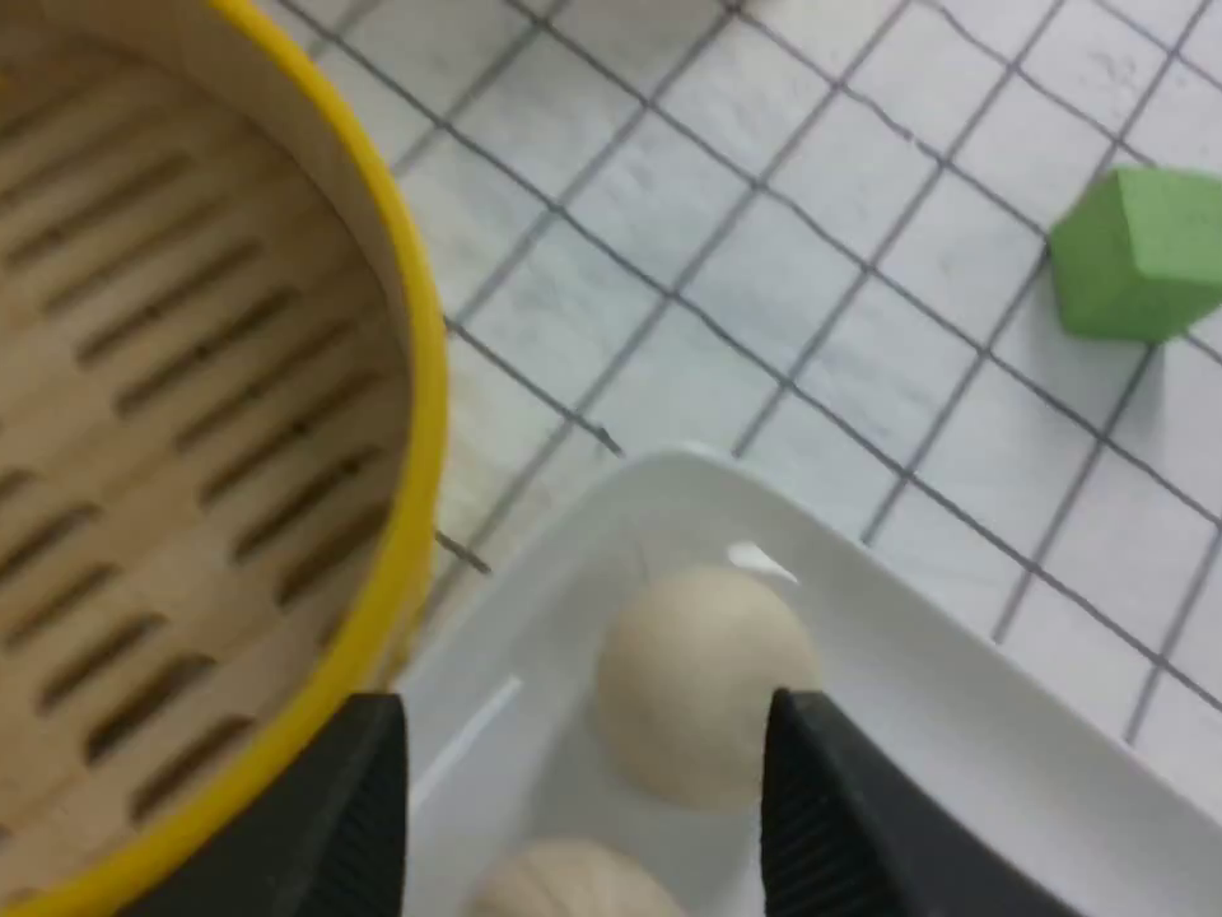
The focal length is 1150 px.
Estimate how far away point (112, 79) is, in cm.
25.9
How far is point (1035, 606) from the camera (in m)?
0.31
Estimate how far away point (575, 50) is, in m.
0.34
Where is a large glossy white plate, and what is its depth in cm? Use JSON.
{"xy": [1038, 781], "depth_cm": 28.2}
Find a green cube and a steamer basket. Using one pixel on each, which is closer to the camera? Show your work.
Green cube: at (1144, 256), depth ~ 30.4 cm
Steamer basket: at (75, 278), depth ~ 25.6 cm
Compare the depths: 25.6 < 30.4
Answer: steamer basket
